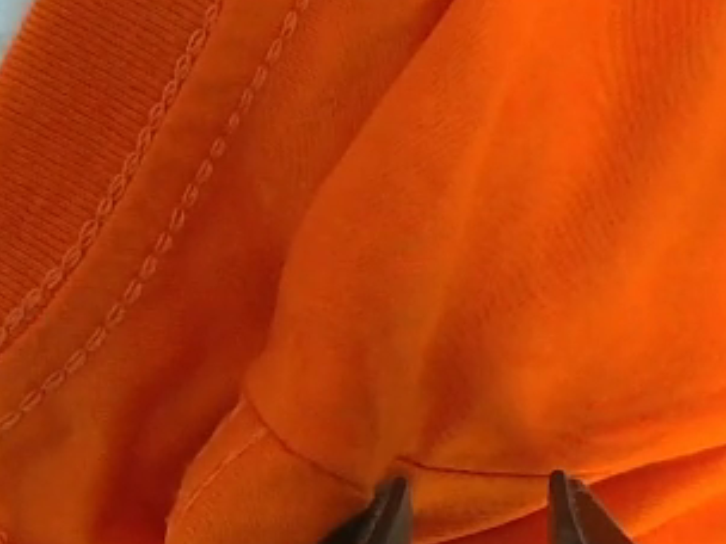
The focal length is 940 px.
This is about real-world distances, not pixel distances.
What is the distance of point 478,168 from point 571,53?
2.2cm

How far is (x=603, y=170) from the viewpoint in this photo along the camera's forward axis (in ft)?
0.465

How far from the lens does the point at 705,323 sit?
15.7cm

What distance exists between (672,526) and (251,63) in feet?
0.368

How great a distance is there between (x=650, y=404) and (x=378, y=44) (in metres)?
0.075

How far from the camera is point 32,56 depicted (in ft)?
0.388

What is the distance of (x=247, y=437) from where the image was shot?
0.426 ft

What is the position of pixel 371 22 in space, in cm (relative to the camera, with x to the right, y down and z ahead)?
(0.2, -3.2, 12.8)

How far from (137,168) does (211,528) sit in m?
0.048

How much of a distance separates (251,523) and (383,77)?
6.3 centimetres

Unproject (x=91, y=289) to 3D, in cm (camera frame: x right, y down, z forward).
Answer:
(-3.4, 0.3, 12.4)

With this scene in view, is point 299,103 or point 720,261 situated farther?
point 720,261

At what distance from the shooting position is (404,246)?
0.129 m

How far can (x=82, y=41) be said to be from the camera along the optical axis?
0.119 m

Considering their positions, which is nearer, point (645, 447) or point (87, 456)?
point (87, 456)

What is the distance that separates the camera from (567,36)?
5.38 inches

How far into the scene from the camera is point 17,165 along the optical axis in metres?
0.119

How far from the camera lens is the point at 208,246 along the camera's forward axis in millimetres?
130

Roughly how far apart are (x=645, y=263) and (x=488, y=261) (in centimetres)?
2.7

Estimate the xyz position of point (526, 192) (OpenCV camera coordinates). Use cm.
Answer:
(2.5, -1.2, 14.0)
